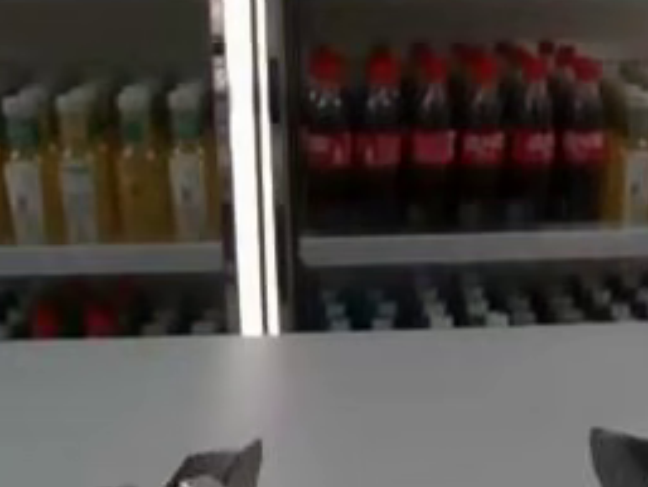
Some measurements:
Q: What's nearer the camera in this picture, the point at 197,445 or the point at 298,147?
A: the point at 197,445
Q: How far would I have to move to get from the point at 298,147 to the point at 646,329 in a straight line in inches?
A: 24.4 inches
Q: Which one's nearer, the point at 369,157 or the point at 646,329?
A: the point at 646,329
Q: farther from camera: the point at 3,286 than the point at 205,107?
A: yes
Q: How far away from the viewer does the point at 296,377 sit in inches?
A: 22.0 inches
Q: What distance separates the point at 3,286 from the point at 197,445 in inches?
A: 40.7 inches
